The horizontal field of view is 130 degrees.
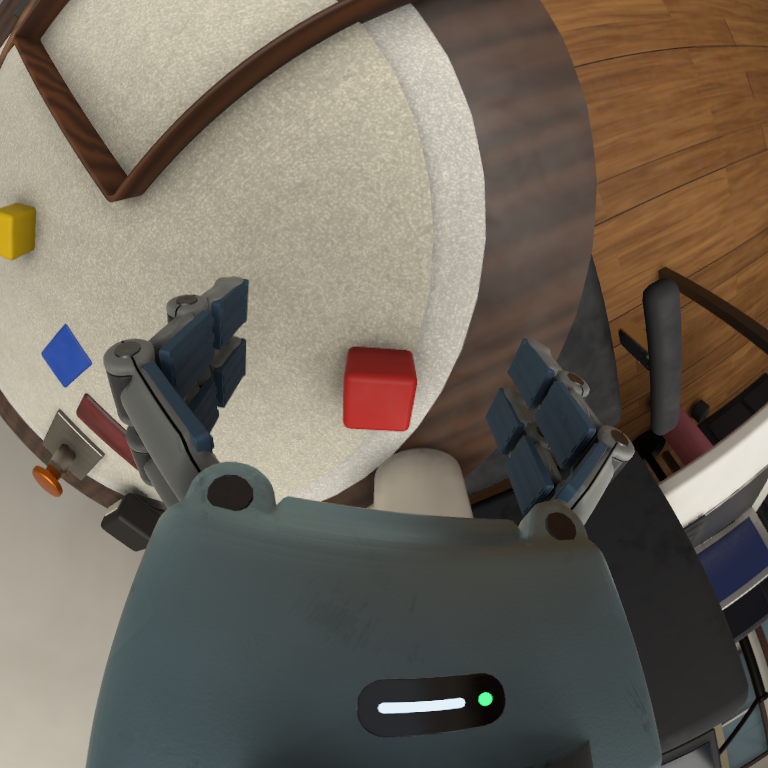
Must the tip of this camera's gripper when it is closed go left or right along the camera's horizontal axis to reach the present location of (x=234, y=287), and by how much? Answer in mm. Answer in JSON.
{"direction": "left", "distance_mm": 55}

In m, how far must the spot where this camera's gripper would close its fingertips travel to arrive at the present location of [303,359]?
0.135

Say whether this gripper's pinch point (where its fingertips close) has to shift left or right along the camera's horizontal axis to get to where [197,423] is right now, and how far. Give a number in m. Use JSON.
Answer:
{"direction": "left", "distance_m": 0.036}

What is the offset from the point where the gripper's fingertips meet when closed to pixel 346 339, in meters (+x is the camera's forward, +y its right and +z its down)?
(0.109, -0.027, -0.021)

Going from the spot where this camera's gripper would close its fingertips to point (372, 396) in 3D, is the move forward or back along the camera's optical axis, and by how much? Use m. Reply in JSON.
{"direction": "forward", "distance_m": 0.090}

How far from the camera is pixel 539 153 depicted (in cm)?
18.4

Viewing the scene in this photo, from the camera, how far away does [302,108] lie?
16.1cm

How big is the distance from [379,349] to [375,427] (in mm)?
60

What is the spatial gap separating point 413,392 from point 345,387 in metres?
0.048

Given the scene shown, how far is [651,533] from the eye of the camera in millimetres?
406

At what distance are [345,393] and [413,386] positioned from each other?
4.8 centimetres

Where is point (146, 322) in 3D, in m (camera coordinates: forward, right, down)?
(0.241, -0.206, -0.053)

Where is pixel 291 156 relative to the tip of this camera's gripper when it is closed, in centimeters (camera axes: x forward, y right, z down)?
(3.1, -5.8, -13.3)

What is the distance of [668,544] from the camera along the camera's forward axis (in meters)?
0.373

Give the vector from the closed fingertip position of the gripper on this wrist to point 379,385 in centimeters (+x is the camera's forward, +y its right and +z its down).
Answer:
(8.4, -0.2, 1.4)

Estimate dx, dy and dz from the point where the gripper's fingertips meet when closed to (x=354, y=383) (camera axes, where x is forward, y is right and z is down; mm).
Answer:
(83, -19, 13)

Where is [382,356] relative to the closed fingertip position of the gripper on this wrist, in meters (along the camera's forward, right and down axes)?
(0.104, 0.000, -0.007)

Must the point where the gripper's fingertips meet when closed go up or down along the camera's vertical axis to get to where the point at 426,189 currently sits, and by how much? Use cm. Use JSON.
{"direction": "up", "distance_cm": 11.3}

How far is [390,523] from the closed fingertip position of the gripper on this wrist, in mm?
100

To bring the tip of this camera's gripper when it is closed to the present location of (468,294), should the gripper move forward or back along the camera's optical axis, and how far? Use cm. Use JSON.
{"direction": "forward", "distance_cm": 9.7}
